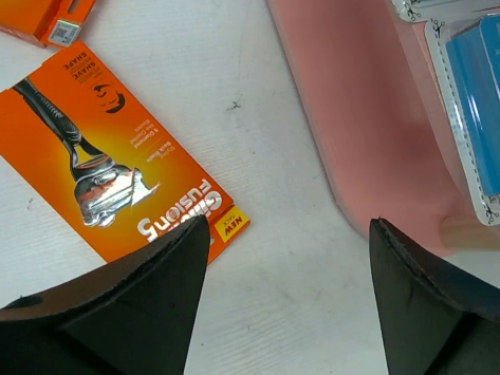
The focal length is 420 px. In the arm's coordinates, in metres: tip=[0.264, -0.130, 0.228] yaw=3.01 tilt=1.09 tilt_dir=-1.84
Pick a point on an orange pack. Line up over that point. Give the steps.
Orange pack: at (72, 130)
Spot straight below the gripper: (237, 240)
Gap right in the picture ≈ -0.128 m
Gap up in the picture ≈ 0.078 m
Picture right, in the arm's axes = (cos(yaw), sin(yaw)) = (cos(3.01), sin(3.01)) = (-0.991, 0.131)
Picture up, in the arm's axes = (-sin(yaw), cos(yaw)) = (-0.131, -0.991)
Move = gap right × picture right + gap up × picture up = -0.128 × (-0.991, 0.131) + 0.078 × (-0.131, -0.991) = (0.117, -0.094) m
New position = tip + move = (0.264, -0.130) + (0.117, -0.094) = (0.381, -0.224) m
Distance to move = √(0.117² + (-0.094)²) = 0.150 m
Lined up to begin with (within 0.02 m)? 0.150 ≥ 0.02, so no
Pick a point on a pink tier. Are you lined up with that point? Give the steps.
Pink tier: at (359, 61)
Spot straight below the gripper: (237, 240)
Gap right in the picture ≈ 0.102 m
Gap up in the picture ≈ 0.162 m
Picture right, in the arm's axes = (cos(yaw), sin(yaw)) = (cos(3.01), sin(3.01)) = (-0.991, 0.131)
Picture up, in the arm's axes = (-sin(yaw), cos(yaw)) = (-0.131, -0.991)
Move = gap right × picture right + gap up × picture up = 0.102 × (-0.991, 0.131) + 0.162 × (-0.131, -0.991) = (-0.122, -0.147) m
New position = tip + move = (0.264, -0.130) + (-0.122, -0.147) = (0.142, -0.277) m
Distance to move = √((-0.122)² + (-0.147)²) = 0.191 m
Lined up (within 0.02 m)? 0.191 ≥ 0.02, so no
